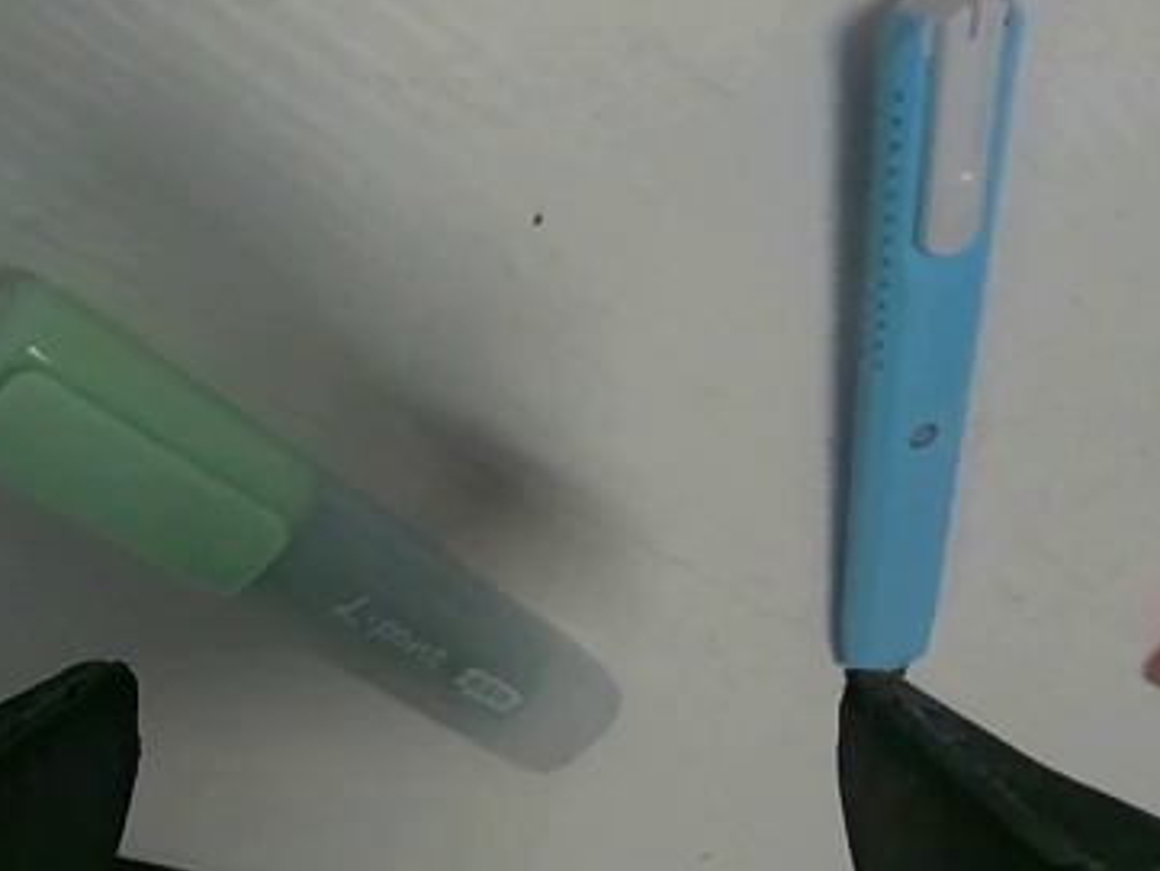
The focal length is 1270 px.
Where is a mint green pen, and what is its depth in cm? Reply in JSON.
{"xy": [40, 393], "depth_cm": 14.2}
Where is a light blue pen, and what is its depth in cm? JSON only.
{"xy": [952, 33], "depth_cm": 15.4}
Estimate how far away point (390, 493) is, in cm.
18.5
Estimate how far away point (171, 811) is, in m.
0.210
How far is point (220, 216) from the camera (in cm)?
15.3
